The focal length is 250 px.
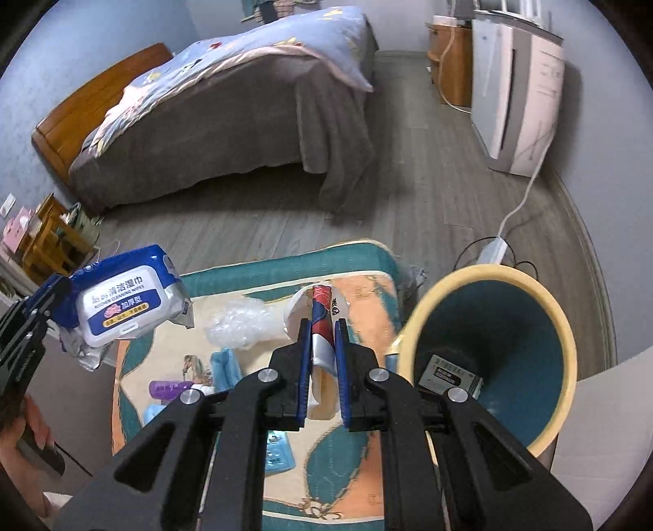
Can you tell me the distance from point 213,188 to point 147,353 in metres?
0.84

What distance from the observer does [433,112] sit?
1037 mm

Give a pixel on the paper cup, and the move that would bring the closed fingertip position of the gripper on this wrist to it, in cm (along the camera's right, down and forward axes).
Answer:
(323, 327), offset (-0.1, -0.8, -1.3)

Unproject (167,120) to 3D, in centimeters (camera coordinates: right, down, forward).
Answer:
(-54.6, -51.7, 64.4)

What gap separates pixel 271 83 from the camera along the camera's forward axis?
50.3 centimetres

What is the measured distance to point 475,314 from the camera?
0.33 m

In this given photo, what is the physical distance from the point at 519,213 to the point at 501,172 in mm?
218

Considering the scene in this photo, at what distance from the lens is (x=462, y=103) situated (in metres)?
1.03

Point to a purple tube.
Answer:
(169,388)

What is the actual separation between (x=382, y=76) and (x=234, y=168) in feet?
5.17

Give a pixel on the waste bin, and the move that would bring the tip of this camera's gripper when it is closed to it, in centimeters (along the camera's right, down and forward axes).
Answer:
(490,347), offset (30.4, 11.0, 23.9)

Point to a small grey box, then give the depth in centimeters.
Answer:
(449,376), 40.4 centimeters

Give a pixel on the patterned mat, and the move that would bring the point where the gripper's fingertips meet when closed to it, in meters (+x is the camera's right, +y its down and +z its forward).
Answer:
(286,482), offset (-0.045, 0.219, 0.086)

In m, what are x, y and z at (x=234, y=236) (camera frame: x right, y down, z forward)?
(-0.297, -0.103, 0.800)

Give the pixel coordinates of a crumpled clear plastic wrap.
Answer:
(241, 323)

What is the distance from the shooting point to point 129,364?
1.144 ft

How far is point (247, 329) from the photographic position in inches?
12.16

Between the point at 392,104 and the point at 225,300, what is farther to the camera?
the point at 392,104

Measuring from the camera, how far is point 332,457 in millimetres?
224

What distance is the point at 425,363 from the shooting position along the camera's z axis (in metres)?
0.42

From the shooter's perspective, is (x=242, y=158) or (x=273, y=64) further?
(x=242, y=158)

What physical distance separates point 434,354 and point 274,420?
1.479 ft

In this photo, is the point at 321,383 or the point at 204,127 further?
the point at 204,127
